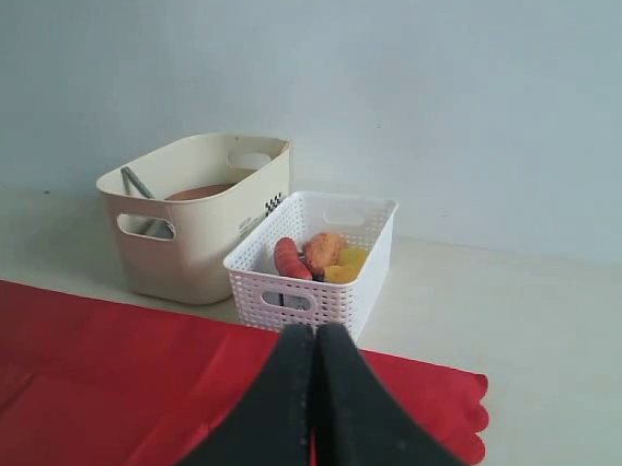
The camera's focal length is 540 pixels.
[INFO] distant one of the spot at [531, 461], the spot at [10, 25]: spot at [10, 25]
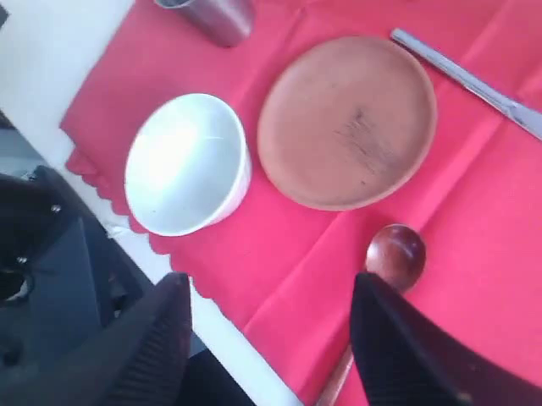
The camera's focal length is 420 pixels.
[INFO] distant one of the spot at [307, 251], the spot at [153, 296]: spot at [307, 251]
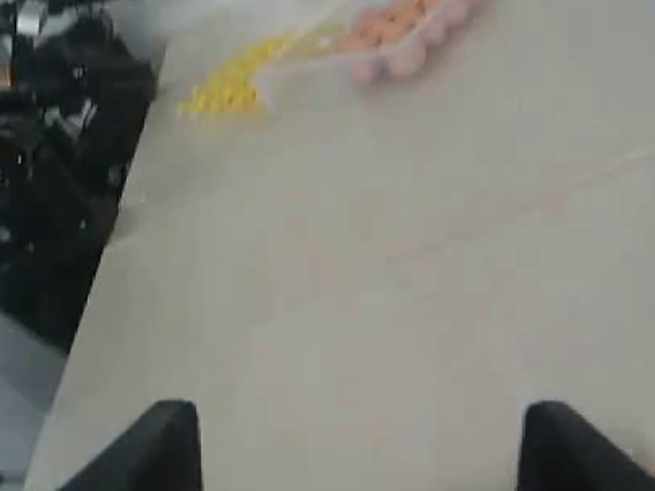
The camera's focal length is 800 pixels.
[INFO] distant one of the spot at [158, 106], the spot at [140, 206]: spot at [158, 106]
